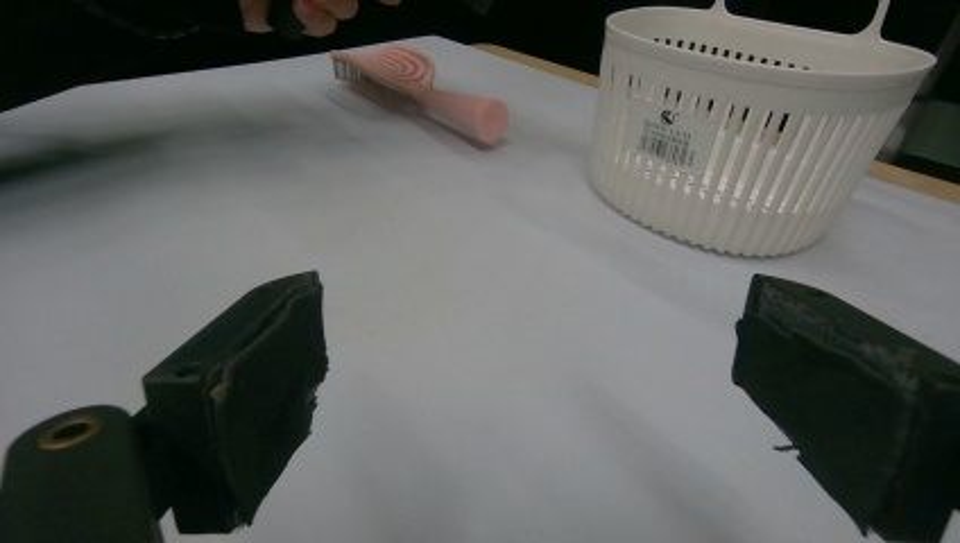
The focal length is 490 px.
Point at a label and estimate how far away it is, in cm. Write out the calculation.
Pixel: (675, 134)
Opposite edges: (631, 126), (709, 149)
Size in pixels = sqrt((709 - 631)^2 + (149 - 126)^2) = 81 px
Actual size: about 4.3 cm
Distance from the camera = focal length * actual size / size in pixels = 490 * 4.3 / 81 = 26.0 cm
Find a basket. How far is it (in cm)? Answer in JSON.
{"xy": [750, 107], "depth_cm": 22.2}
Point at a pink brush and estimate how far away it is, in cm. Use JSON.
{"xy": [388, 73], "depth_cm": 43.5}
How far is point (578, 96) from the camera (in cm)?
49.0
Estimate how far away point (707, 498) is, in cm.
16.0
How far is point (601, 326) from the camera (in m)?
0.225
